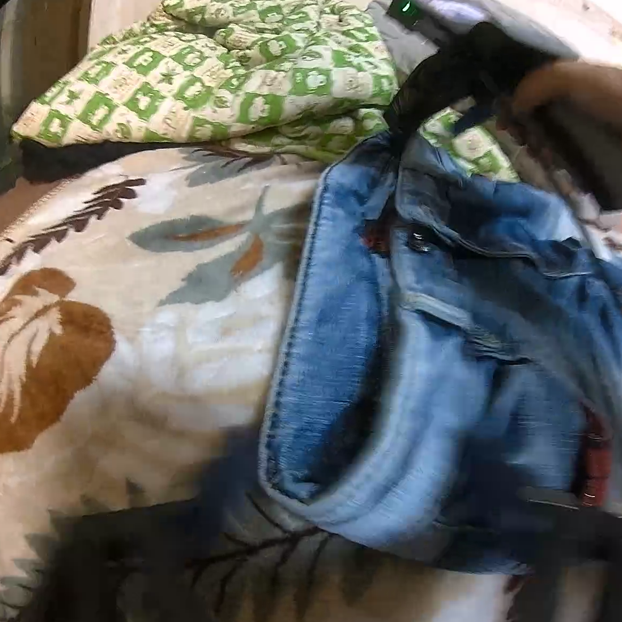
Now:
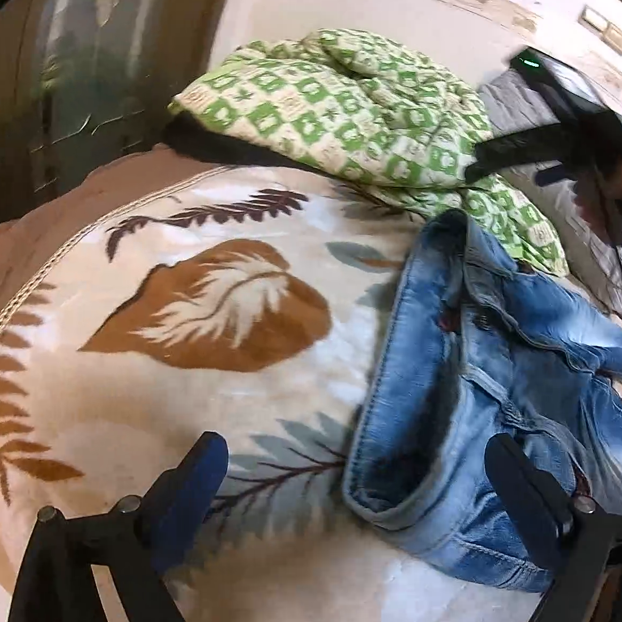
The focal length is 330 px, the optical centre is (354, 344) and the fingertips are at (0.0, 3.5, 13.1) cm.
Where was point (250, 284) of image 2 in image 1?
[22, 333]
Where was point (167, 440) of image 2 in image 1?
out of view
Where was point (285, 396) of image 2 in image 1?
[50, 480]
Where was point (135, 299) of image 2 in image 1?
out of view
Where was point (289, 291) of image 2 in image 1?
[63, 325]
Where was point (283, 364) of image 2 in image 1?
[47, 433]
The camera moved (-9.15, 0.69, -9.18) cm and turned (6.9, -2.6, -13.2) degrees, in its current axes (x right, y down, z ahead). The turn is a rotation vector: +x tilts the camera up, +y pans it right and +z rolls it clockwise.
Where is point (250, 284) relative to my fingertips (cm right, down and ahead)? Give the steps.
Match in image 1: (22, 333)
Lens distortion: too large to triangulate
Depth ≈ 20.3 cm
Right of the camera ≈ -6.7 cm
Down from the camera ≈ -3.9 cm
Offset = (right, down, depth) − fingertips = (-6.7, -3.9, 20.3) − (0.0, 3.5, 13.1) = (-6.7, -7.4, 7.2) cm
Between the fingers? no
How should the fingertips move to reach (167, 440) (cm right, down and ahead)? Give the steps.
Match in image 1: out of view, so can't triangulate
Depth ≈ 13.4 cm
Right of the camera ≈ -8.9 cm
Down from the camera ≈ 4.6 cm
Offset = (right, down, depth) − fingertips = (-8.9, 4.6, 13.4) − (0.0, 3.5, 13.1) = (-8.9, 1.1, 0.3) cm
Between the fingers? no
